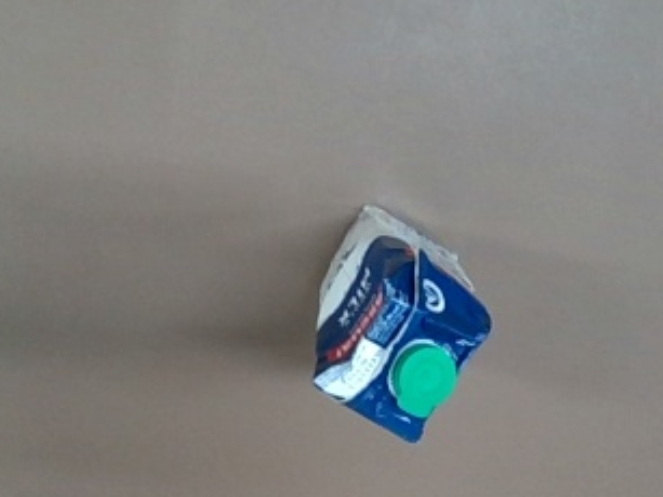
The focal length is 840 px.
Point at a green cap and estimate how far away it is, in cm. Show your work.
Position in the image: (422, 372)
Edge pixels: (397, 404), (447, 353)
Span in the image = √((447 - 397)² + (404 - 353)²) = 71 px
Actual span ≈ 3.5 cm
Depth = focal length · actual span / span in the image = 840 · 3.5 / 71 = 41.4 cm
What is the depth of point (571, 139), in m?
0.58
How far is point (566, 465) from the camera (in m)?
0.65
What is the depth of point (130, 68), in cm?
55.6
